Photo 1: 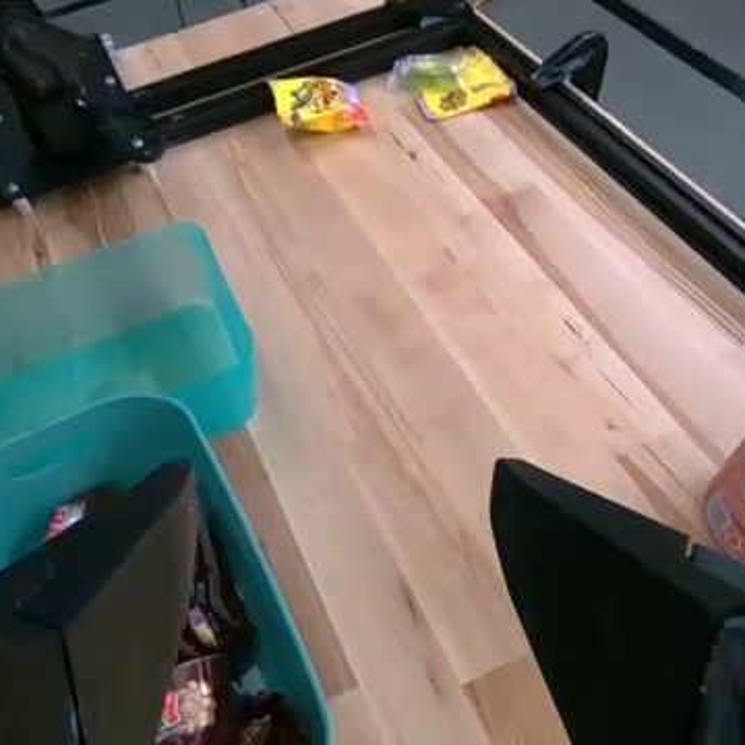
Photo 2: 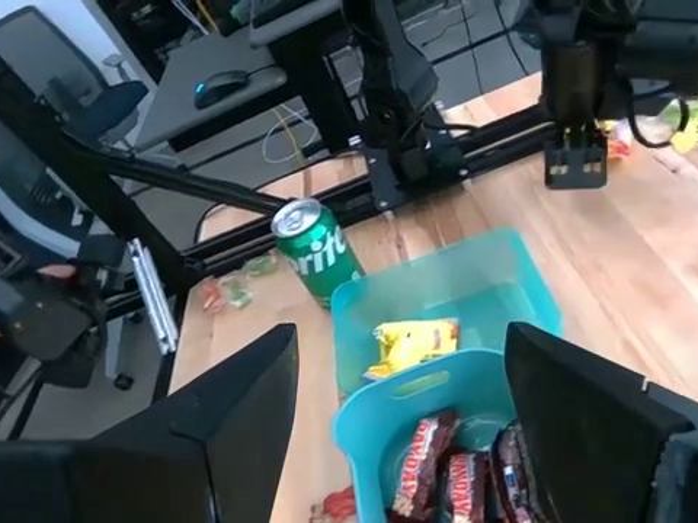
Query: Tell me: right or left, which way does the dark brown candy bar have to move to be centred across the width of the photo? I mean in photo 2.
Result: left
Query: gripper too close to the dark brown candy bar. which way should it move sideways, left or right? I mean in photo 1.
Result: right
